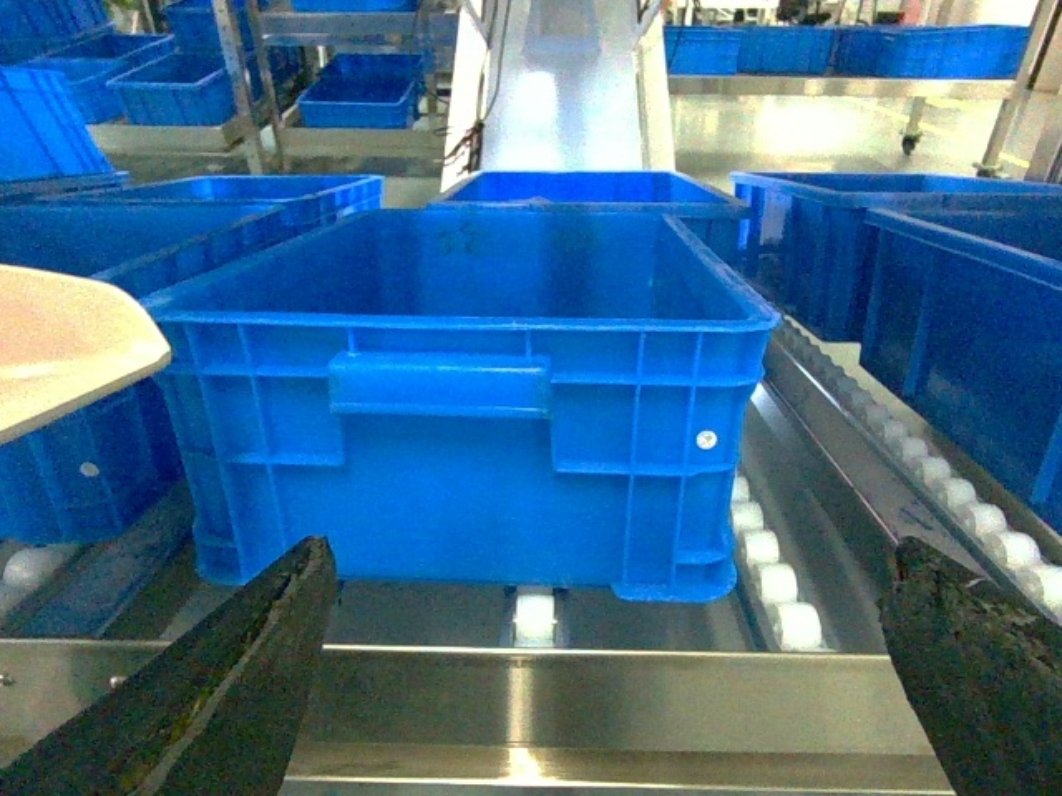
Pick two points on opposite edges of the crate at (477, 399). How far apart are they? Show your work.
Physical size ≈ 28.9 cm
Opposite edges: (163, 386), (743, 411)
Size in the image = √((743 - 163)² + (411 - 386)²) = 581 px
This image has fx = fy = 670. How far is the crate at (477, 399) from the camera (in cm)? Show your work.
Depth = focal length × physical size / size in the image = 670 × 28.9 / 581 = 33.3 cm
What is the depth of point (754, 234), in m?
0.98
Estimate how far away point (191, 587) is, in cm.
39.1
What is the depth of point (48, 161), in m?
0.99
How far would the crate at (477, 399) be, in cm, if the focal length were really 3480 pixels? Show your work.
Depth = focal length × physical size / size in the image = 3480 × 28.9 / 581 = 173.1 cm
